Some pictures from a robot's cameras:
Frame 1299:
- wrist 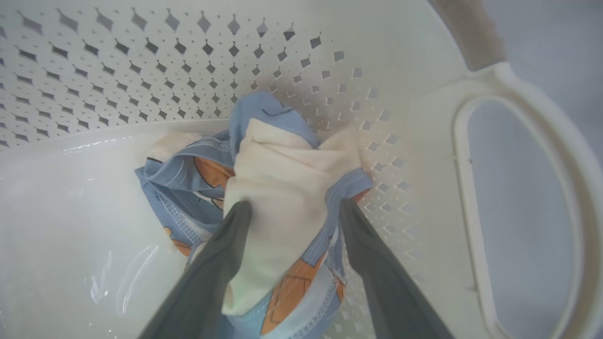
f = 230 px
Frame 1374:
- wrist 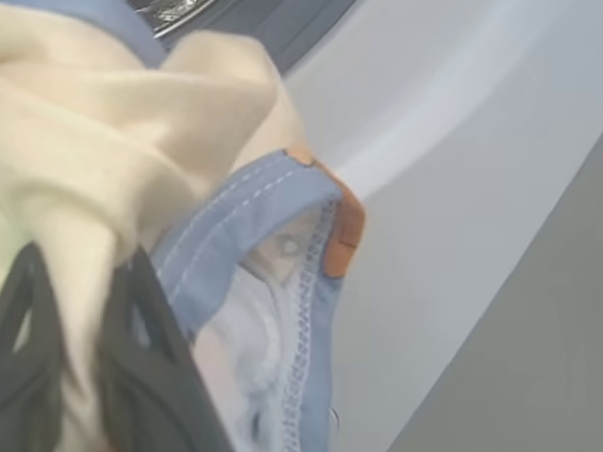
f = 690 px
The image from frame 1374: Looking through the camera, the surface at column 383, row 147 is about 349 millimetres away.
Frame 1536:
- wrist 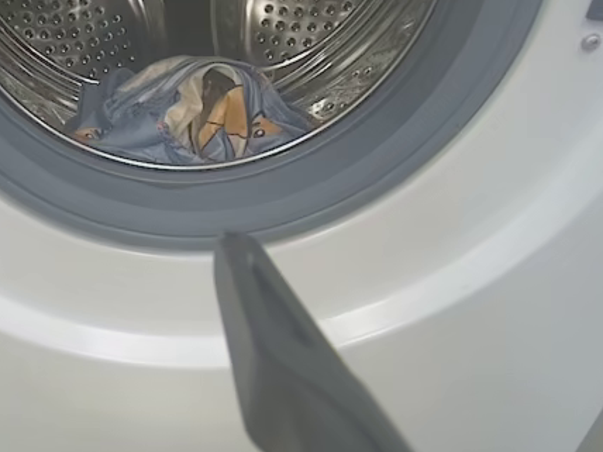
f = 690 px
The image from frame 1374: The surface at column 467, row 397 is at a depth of 671 millimetres.
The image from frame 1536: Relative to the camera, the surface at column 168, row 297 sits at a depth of 420 millimetres.
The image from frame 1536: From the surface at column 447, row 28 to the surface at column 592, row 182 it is 111 millimetres.
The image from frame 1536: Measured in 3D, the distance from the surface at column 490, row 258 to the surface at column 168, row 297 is 182 millimetres.
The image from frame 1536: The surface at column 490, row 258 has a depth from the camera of 426 millimetres.
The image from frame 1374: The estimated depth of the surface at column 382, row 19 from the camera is 311 millimetres.
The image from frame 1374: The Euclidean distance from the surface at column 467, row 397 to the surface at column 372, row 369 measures 231 millimetres.
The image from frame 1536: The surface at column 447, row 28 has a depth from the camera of 366 millimetres.
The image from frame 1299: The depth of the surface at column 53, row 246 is 176 millimetres.
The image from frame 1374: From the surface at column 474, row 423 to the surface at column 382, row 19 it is 436 millimetres.
